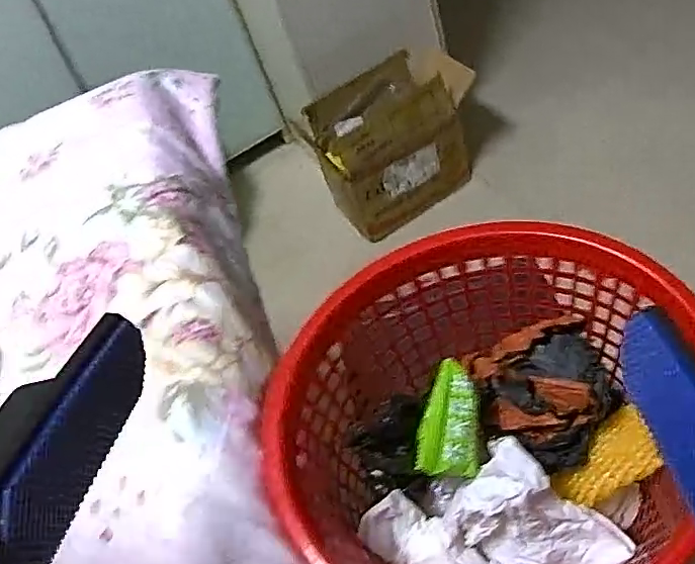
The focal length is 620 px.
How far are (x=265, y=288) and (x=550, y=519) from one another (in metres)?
1.02

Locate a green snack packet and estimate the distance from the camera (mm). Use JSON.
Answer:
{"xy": [450, 416], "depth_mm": 285}

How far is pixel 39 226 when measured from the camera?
1.319ft

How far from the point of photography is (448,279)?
329 mm

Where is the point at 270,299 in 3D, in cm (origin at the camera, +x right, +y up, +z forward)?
(-15.2, -3.7, 123.8)

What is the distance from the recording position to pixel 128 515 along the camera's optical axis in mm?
246

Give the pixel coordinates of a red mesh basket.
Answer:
[640, 277]

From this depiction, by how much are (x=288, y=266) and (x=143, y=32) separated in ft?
1.90

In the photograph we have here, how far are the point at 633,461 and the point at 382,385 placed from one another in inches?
5.53

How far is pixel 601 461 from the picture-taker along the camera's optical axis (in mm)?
287

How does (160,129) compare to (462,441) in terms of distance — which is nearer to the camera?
(462,441)

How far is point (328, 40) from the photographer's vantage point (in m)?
1.11

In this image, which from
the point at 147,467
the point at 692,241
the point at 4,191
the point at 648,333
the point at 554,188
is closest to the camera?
the point at 648,333

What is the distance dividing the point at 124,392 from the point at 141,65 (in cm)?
127.8

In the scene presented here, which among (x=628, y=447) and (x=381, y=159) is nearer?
(x=628, y=447)

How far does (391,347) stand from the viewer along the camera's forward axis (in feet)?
1.10

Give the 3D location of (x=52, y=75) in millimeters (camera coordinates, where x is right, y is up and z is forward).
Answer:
(-621, 399, 1138)

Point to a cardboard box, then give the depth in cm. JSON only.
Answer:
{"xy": [389, 146], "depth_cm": 112.6}

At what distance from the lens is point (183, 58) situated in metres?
1.26

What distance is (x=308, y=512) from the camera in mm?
248
